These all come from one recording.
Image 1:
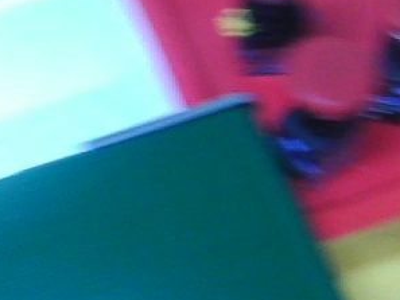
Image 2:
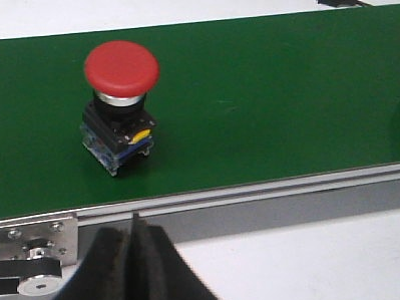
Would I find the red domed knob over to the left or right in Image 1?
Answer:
Right
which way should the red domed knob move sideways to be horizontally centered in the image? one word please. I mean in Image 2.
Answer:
Right
